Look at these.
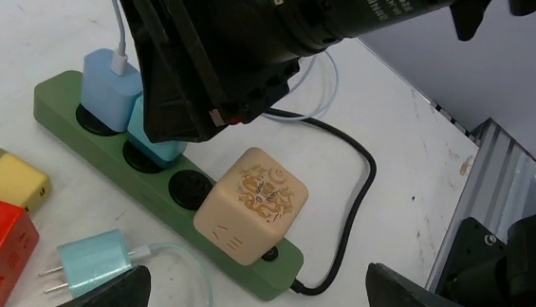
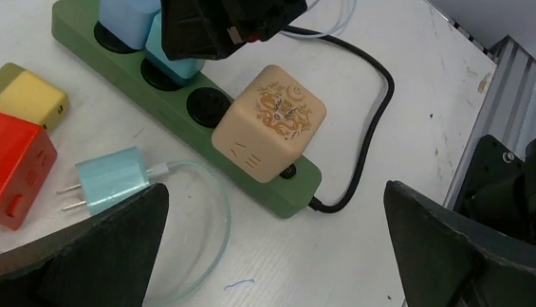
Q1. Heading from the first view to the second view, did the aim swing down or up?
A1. down

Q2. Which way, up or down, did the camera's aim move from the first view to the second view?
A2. down

